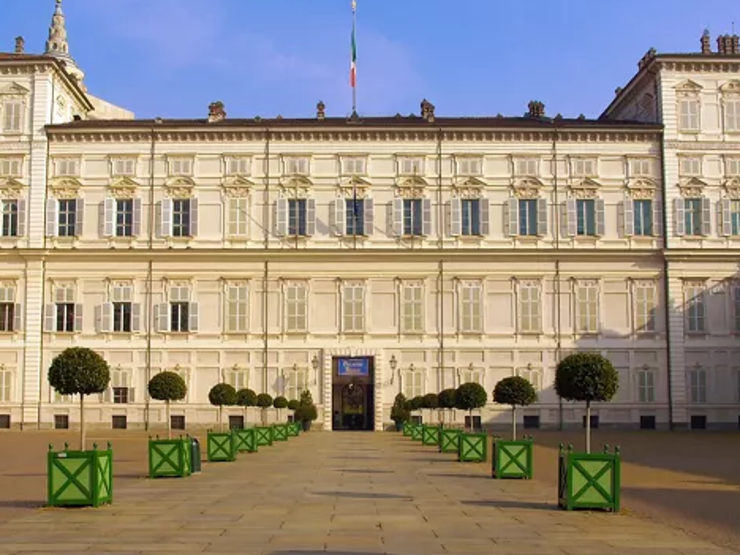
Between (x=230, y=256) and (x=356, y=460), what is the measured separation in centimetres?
2705

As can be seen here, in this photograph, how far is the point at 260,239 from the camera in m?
56.9

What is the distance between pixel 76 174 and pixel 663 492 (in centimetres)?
4282

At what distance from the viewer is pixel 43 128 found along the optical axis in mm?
56572

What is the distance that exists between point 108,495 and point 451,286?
39895mm

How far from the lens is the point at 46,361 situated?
55.5 m

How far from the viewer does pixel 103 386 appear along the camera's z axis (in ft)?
82.3

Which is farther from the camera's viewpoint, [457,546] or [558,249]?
[558,249]

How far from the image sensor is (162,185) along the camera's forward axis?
56.9 meters

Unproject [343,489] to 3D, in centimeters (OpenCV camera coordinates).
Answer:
(-52, 422, 2129)

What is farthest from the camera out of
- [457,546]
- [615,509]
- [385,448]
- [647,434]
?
[647,434]

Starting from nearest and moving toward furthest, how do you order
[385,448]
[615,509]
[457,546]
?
[457,546]
[615,509]
[385,448]

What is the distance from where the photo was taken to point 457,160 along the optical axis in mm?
57584

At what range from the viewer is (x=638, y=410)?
55962 mm

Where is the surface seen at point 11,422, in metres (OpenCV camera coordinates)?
(-18.60, 7.56, 54.67)

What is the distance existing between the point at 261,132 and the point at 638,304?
2198 cm

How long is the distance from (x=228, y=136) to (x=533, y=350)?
19.8 m

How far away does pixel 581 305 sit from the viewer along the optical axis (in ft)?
186

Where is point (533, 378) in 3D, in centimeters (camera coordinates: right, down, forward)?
(845, 523, 5564)

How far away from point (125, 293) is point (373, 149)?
605 inches

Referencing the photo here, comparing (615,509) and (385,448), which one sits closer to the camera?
(615,509)

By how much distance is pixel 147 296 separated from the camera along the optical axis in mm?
56012
